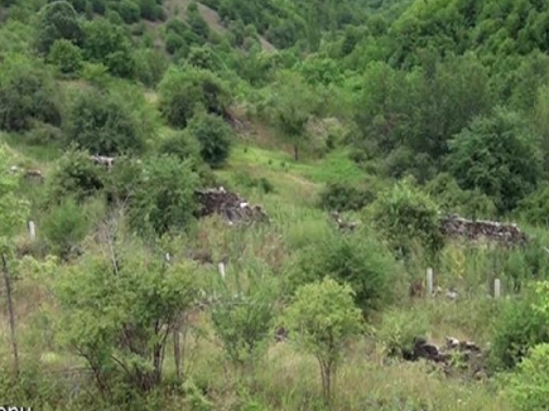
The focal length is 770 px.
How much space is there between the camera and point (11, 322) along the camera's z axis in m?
8.17

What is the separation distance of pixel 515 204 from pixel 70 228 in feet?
41.7

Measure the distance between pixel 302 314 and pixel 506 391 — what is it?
2089mm

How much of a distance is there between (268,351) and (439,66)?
74.5 ft

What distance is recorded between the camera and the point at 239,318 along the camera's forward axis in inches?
318

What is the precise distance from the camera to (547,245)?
16.1m

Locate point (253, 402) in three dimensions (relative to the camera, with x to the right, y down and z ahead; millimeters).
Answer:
(-182, 1724, 6860)

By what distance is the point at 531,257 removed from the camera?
15191mm

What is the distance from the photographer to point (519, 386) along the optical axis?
6005mm

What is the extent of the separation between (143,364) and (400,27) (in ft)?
166

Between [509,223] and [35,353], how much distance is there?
12.2 meters

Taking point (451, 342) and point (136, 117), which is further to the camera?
point (136, 117)

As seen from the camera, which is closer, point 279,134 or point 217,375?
point 217,375

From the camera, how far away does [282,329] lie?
10577 millimetres

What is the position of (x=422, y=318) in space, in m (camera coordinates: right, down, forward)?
(2.24, 1.71, 11.64)

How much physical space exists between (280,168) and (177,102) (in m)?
6.07

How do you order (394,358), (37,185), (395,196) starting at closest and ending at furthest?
(394,358), (395,196), (37,185)

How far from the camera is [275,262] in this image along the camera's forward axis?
52.0 ft

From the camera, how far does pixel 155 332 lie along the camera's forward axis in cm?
775

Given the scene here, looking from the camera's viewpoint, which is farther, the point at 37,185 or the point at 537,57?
the point at 537,57

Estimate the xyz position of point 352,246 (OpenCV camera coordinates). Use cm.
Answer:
(121, 63, 1188)

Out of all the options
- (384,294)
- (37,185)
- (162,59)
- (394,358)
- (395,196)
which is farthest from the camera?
(162,59)

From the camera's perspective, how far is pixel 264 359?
29.3ft
